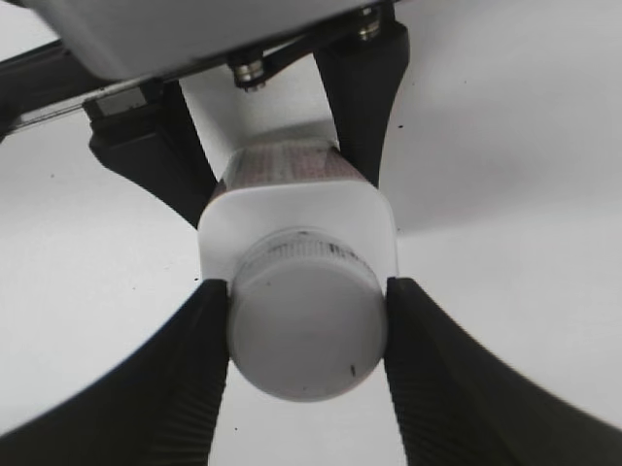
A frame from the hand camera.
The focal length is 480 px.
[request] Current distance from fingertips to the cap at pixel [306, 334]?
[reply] Around 1.1cm to the cap at pixel [306, 334].
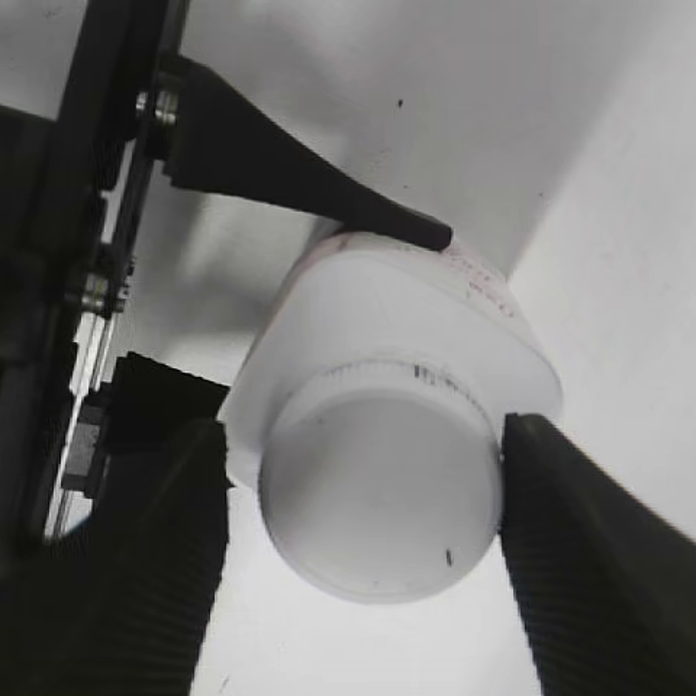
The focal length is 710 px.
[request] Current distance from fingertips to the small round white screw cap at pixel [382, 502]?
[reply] Around 1.0cm to the small round white screw cap at pixel [382, 502].
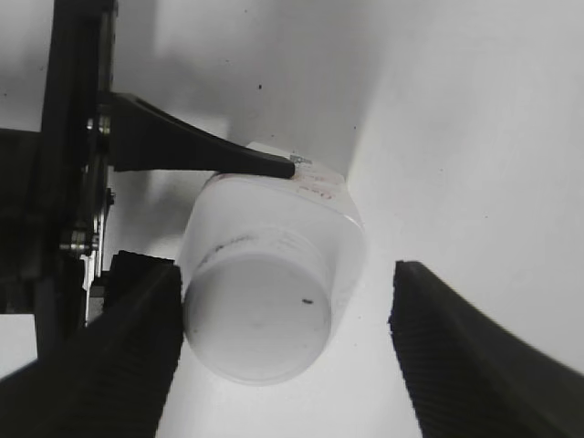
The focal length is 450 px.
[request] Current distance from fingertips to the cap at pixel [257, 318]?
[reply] Around 1.0cm to the cap at pixel [257, 318].
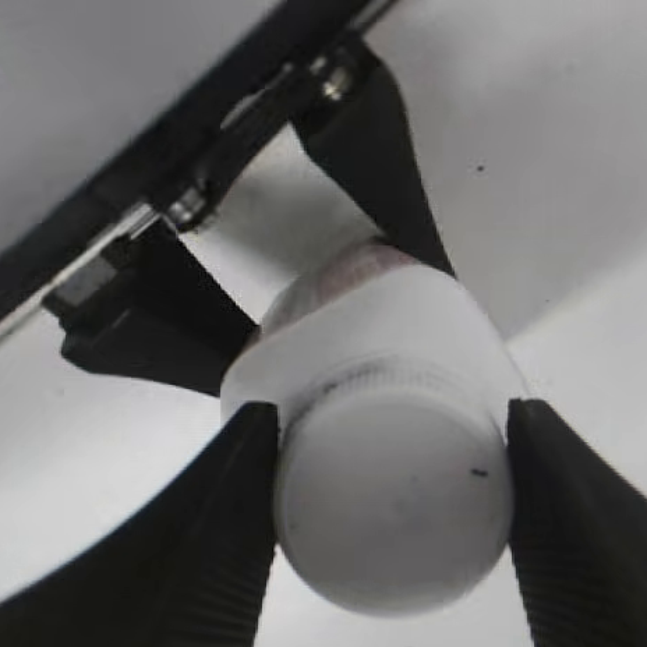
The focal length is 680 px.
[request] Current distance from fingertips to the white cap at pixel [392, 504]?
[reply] Around 1.3cm to the white cap at pixel [392, 504].
